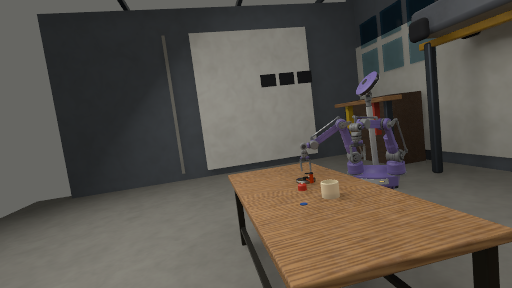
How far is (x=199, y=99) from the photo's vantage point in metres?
7.189

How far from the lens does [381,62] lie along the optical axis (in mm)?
7132

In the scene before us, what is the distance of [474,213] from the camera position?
122.78 inches

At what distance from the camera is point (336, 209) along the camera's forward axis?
5.178 feet

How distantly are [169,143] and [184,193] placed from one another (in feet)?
6.303

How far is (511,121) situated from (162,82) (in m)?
7.343

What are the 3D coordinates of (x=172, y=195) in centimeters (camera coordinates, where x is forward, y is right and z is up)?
(580.8, -183.1, -112.9)

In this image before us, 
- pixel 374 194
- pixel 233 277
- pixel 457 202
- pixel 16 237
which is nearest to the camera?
pixel 374 194

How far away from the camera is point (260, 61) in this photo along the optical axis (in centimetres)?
746.3

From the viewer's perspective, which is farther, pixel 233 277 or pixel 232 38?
pixel 232 38

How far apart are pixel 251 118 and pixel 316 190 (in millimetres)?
5634

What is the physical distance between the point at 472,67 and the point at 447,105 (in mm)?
847

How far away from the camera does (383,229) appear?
1252 millimetres

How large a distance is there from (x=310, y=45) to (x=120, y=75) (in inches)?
210.55

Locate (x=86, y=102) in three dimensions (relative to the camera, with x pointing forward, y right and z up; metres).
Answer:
(6.742, -4.315, 1.056)

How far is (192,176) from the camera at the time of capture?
291.21 inches

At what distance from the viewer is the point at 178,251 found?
3.098m

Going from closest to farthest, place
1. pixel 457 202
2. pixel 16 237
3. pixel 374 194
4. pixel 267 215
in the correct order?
pixel 267 215 → pixel 374 194 → pixel 457 202 → pixel 16 237

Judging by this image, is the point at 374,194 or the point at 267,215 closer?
the point at 267,215

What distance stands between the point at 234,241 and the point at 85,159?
556.4cm

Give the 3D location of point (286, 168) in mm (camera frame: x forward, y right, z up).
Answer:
(3008, 346, -278)

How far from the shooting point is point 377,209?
59.08 inches

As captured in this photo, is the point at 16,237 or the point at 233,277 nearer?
the point at 233,277
